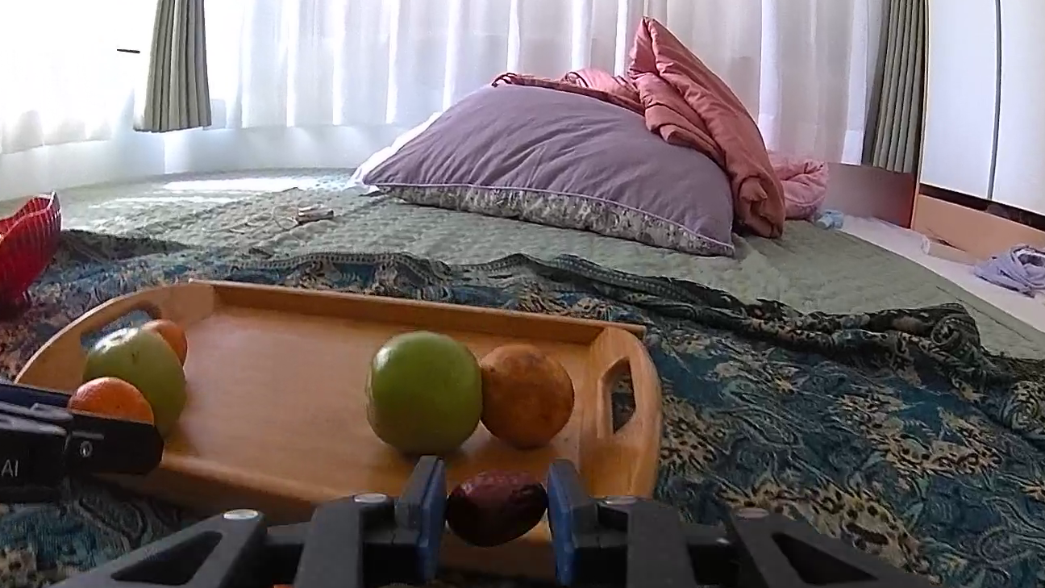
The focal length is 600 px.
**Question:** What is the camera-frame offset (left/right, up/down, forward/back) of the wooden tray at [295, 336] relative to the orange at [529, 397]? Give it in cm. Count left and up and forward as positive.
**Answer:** (16, 3, 14)

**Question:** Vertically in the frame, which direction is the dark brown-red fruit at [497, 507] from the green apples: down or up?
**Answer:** down

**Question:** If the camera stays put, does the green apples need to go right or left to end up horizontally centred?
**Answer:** right

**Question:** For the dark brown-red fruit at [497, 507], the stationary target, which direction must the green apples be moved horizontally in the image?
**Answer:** right

